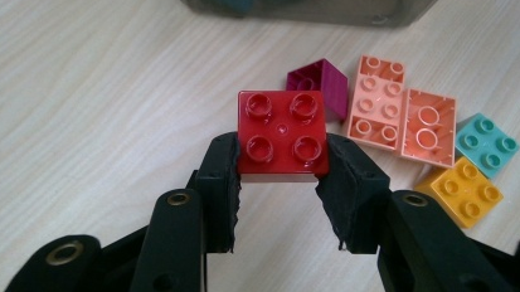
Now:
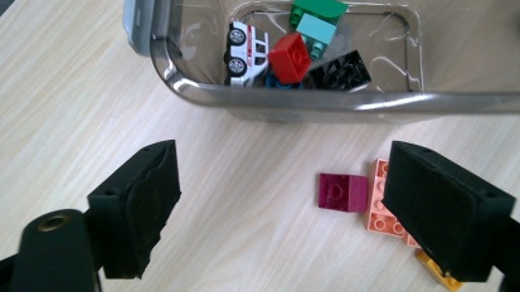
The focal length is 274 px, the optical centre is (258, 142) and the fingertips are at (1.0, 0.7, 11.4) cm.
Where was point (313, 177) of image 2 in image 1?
[280, 82]
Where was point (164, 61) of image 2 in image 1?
out of view
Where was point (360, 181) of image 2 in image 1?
[338, 75]
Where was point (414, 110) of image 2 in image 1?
out of view
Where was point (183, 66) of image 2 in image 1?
out of view
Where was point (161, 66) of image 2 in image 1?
out of view
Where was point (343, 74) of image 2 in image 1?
out of view
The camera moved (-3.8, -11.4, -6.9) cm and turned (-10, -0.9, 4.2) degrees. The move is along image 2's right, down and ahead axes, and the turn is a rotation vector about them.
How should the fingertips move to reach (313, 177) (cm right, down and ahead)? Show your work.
In image 1: (280, 82)
Lens distortion: small
Corrected for the turn = (280, 82) rotated by (10, 0.9, -4.2) degrees = (279, 28)
Parallax in y = 28 - 177 = -149 px
Pixels from centre = 28 - 142 = -114 px
Depth = (focal length * move down - pixels from centre * move ahead) / parallax = (274 * (-11.4) - (-114) * (-6.9)) / (-149) = (-3123.6 - 786.6) / (-149) = -3910.2 / (-149) = 26.2 cm
Right of the camera = (x - centre x) * depth / focal length = (313 - 258) * 26.2 / 274 = 5.3 cm
Down from the camera = (y - centre y) * depth / focal length = (177 - 142) * 26.2 / 274 = 3.3 cm
Offset = (right, down, depth) - fingertips = (5.3, 3.3, 26.2) - (1.0, 0.7, 11.4) = (4.3, 2.6, 14.8) cm
Between the fingers? no
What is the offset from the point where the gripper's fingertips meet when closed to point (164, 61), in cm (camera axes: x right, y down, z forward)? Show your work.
In image 1: out of view, so can't triangulate
Depth by eye ~ 14.4 cm
Right of the camera = (x - centre x) * depth / focal length = (164 - 258) * 14.4 / 274 = -4.9 cm
Down from the camera = (y - centre y) * depth / focal length = (61 - 142) * 14.4 / 274 = -4.3 cm
Offset = (right, down, depth) - fingertips = (-4.9, -4.3, 14.4) - (1.0, 0.7, 11.4) = (-5.9, -5.0, 3.0) cm
Between the fingers? no
